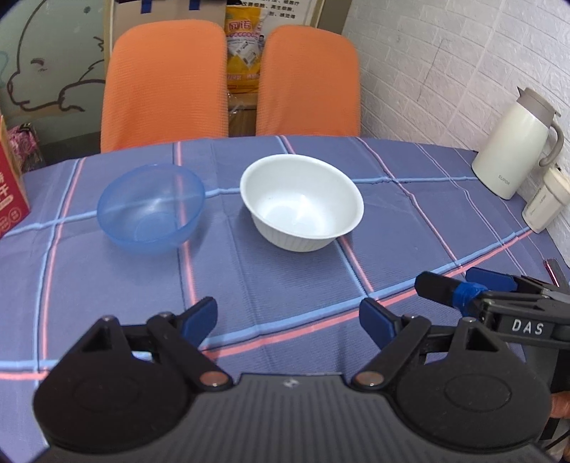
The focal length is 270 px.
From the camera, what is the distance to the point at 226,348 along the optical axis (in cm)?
18.1

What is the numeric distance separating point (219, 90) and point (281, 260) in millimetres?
586

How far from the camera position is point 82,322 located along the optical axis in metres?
0.16

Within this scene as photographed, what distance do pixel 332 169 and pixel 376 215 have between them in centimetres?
8.6

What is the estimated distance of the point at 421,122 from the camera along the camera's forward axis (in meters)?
0.76

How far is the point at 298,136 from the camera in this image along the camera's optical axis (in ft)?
1.30

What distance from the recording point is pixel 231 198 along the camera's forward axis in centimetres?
28.0

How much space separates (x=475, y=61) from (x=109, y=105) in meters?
1.03

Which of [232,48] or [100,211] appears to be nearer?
[100,211]

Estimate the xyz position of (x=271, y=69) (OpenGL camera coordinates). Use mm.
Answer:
(-67, 492, -671)

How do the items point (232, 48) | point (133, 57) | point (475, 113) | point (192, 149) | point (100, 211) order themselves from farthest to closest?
1. point (232, 48)
2. point (475, 113)
3. point (133, 57)
4. point (192, 149)
5. point (100, 211)

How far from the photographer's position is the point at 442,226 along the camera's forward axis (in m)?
0.33

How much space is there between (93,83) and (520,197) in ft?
5.42

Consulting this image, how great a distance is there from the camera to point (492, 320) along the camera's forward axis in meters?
0.11

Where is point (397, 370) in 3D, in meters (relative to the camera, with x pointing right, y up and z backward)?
(0.028, -0.037, -0.063)

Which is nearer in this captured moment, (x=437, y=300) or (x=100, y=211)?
(x=437, y=300)

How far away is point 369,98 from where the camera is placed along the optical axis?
37.89 inches

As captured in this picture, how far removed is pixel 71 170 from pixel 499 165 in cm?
76.3

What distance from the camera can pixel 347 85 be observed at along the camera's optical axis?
0.79m

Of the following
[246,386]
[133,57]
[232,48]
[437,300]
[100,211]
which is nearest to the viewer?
[246,386]

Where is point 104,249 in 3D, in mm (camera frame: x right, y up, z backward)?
(-179, -12, -205)

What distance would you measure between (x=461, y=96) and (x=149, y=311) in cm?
87.2

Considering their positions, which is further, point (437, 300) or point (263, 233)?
point (263, 233)
